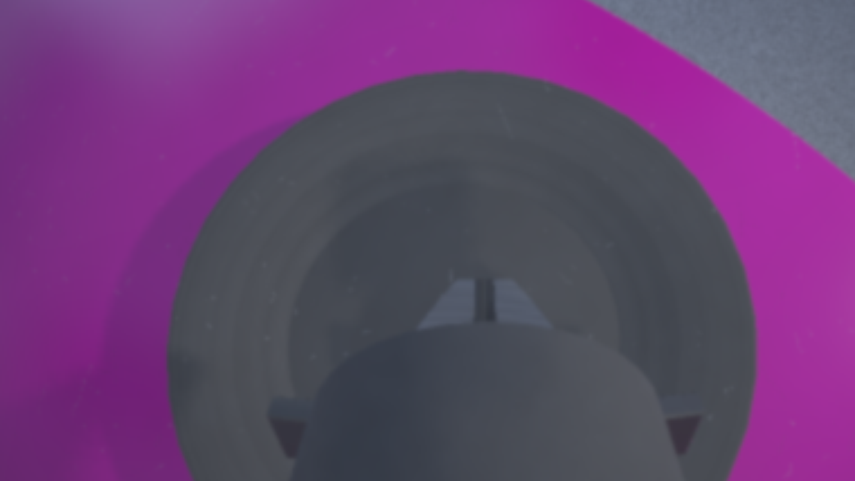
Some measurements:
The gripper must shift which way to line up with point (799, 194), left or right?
right
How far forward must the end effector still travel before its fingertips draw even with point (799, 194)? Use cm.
~8.1 centimetres
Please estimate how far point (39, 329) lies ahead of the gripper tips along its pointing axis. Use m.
~0.041 metres
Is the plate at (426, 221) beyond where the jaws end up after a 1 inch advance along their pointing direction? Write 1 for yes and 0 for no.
1
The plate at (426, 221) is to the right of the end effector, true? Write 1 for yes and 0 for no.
0
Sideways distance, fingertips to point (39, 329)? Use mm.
261 millimetres left
